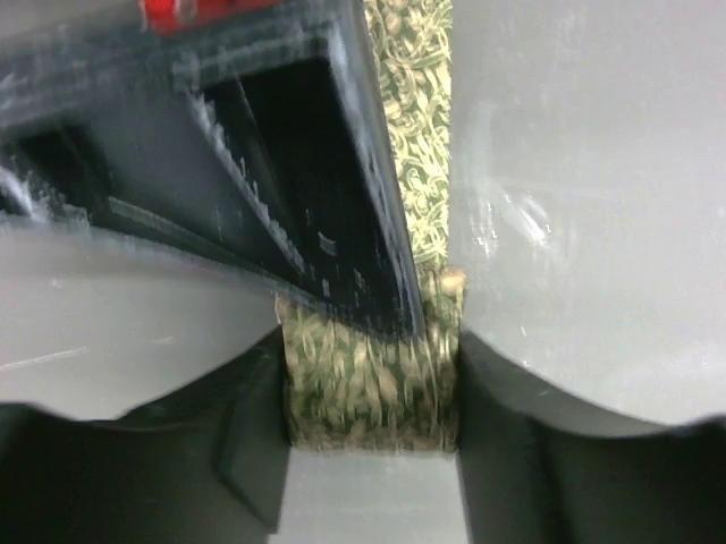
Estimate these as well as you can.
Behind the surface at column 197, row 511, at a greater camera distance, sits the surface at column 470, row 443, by 4.2 cm.
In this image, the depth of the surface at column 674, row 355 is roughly 15.4 cm.
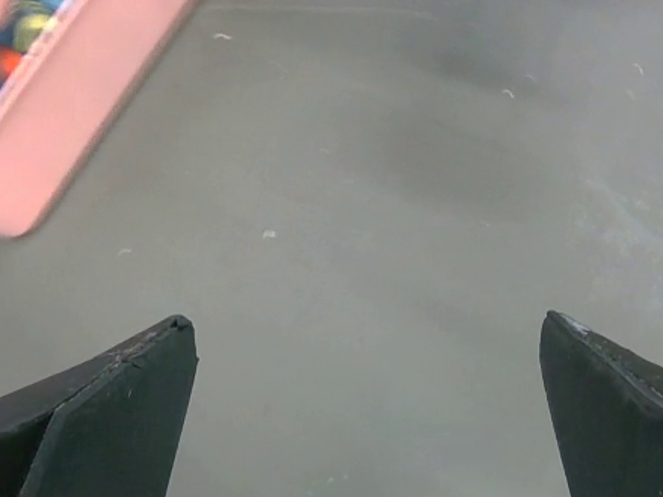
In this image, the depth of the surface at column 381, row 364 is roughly 32.2 cm.
